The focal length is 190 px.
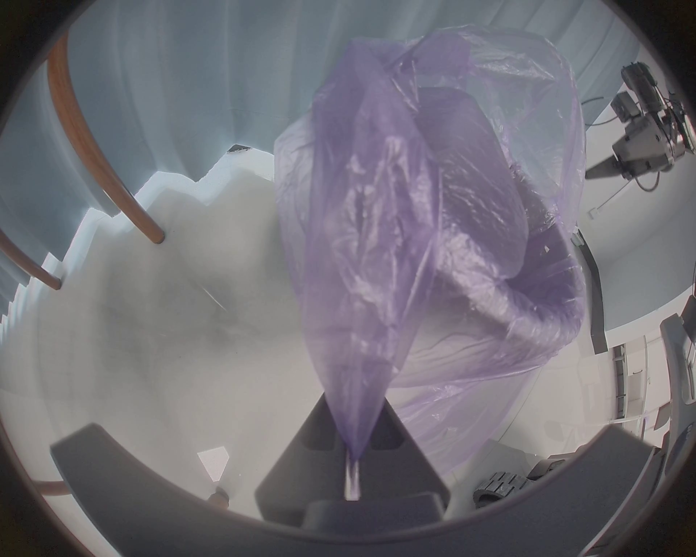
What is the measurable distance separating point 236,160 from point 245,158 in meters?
0.02

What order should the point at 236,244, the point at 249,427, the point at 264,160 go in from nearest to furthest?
the point at 249,427 < the point at 236,244 < the point at 264,160

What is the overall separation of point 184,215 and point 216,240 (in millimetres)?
106

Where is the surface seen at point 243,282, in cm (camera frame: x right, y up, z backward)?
(-16.5, -0.5, -27.3)

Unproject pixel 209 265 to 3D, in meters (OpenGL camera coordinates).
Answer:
(-0.230, 0.023, -0.266)

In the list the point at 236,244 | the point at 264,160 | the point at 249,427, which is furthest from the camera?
the point at 264,160

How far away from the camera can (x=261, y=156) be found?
38.7cm

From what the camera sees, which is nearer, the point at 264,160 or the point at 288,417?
the point at 288,417

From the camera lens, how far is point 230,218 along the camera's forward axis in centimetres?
30.6

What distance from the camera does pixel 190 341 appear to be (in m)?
0.22

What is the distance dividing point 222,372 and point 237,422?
0.254 ft

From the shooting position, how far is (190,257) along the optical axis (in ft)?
0.85

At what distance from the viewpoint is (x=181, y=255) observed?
0.26 metres

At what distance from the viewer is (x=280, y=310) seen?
274mm

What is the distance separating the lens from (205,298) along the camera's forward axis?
0.808 feet

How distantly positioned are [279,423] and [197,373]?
0.14 meters

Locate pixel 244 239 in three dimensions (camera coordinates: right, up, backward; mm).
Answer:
(-182, 71, -299)

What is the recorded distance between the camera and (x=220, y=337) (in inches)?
9.25

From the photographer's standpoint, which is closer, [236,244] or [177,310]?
[177,310]

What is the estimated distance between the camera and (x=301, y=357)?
25.8 cm

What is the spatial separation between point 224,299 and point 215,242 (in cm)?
11.0

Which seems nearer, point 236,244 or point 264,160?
point 236,244

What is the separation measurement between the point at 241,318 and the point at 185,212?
0.26m
